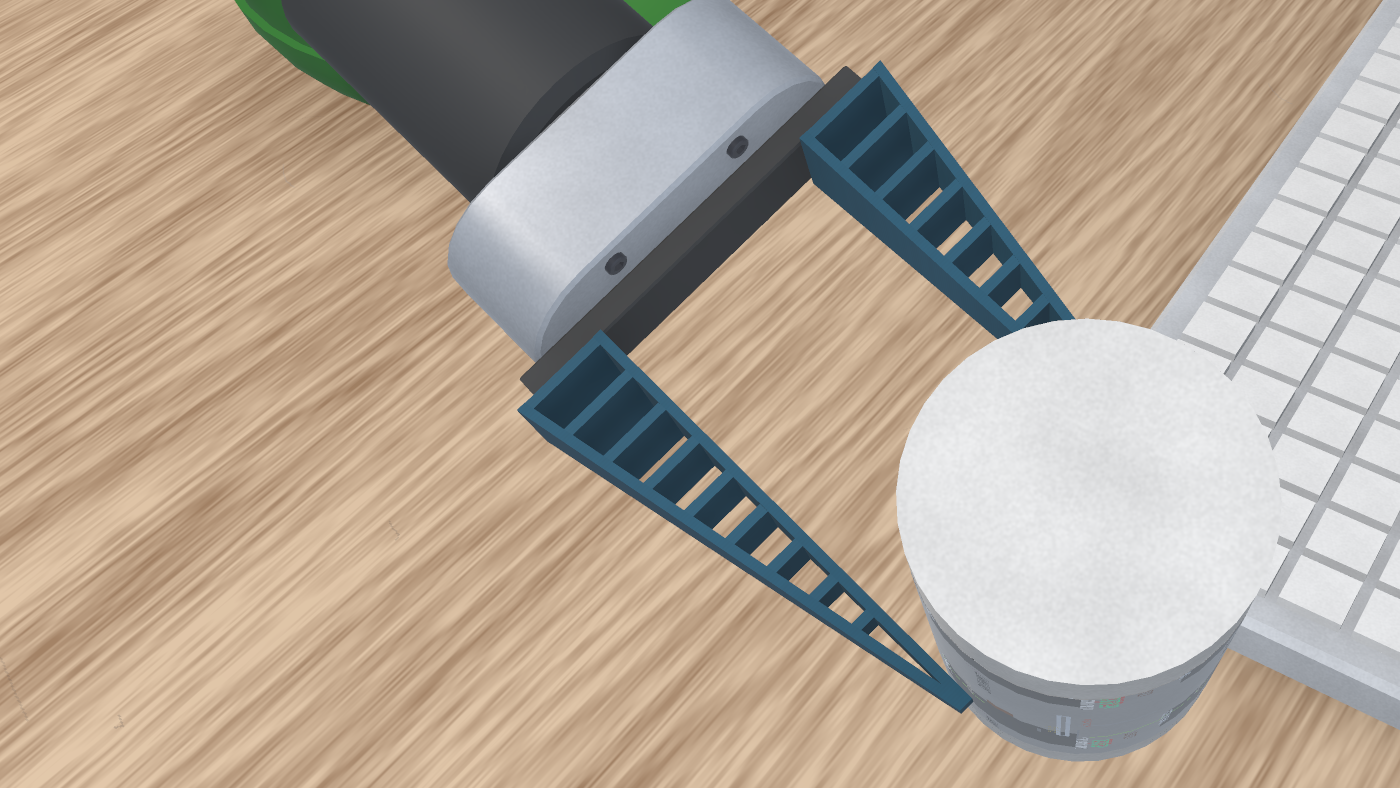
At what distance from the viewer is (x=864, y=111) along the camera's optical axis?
1.222 feet

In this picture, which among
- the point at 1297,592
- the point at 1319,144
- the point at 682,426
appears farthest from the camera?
the point at 1319,144

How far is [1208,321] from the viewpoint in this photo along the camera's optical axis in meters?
0.512

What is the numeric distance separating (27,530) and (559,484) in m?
0.141

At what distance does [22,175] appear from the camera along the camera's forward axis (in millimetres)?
578

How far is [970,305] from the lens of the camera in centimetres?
35.9

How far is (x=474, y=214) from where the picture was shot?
36.1cm

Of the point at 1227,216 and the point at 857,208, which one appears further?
the point at 1227,216

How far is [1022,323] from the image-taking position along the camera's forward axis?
0.349 metres

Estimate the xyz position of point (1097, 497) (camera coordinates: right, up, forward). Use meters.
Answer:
(0.059, -0.015, 0.266)

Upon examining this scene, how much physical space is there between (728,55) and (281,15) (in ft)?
0.962

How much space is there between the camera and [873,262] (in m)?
0.554

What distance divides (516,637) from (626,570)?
0.035 metres

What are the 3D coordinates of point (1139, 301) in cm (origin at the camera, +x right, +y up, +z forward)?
(13.3, 2.8, 54.3)

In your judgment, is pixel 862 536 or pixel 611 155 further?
pixel 862 536

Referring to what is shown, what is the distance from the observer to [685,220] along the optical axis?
36.6 cm

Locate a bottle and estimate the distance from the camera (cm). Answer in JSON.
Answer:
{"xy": [1086, 531], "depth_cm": 26.5}

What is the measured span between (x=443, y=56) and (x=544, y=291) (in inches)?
2.23
